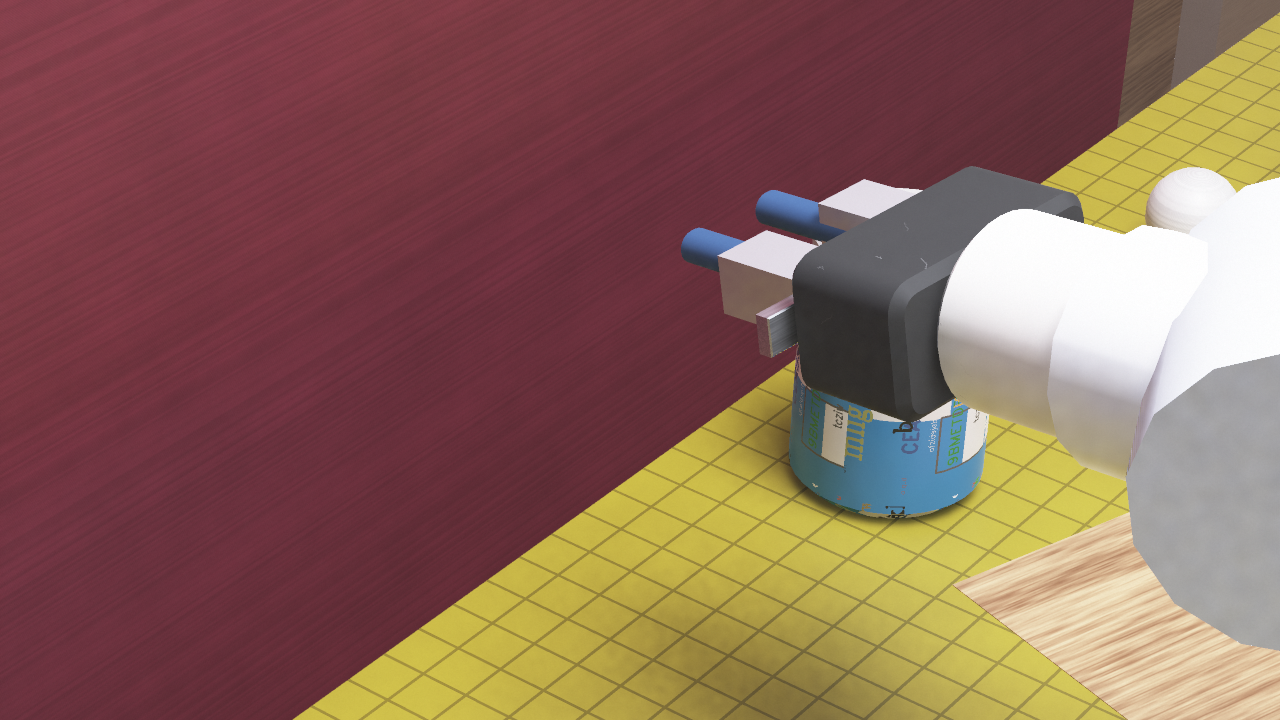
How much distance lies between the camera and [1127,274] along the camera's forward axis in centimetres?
93.0

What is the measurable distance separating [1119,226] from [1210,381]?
0.595 meters

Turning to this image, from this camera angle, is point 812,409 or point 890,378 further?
point 812,409

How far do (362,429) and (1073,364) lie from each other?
0.471 metres

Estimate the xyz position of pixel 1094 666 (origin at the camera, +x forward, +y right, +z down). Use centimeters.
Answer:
(115.9, 16.7, 11.3)

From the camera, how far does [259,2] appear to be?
117.9cm

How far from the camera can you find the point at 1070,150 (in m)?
1.828

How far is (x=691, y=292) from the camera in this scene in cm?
152.2

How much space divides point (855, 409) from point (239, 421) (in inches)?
9.78

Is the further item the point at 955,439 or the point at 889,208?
the point at 955,439

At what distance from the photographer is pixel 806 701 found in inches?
44.71

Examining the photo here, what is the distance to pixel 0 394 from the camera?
3.728 feet

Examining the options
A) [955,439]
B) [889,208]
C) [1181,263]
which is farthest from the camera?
[955,439]

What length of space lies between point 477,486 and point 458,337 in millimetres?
87

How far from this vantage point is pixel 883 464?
1.217 m

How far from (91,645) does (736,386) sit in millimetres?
458

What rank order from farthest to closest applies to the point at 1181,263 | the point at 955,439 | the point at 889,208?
the point at 955,439 > the point at 889,208 > the point at 1181,263

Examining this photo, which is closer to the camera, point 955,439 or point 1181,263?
point 1181,263

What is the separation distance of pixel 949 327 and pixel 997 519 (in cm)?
28.1

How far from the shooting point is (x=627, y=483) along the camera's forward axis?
4.105ft

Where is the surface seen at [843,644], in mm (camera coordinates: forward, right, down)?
(1166, 75, 105)

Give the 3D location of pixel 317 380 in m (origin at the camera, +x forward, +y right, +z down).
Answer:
(1.294, -0.133, 0.008)

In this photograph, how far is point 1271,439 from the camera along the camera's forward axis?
2.831ft
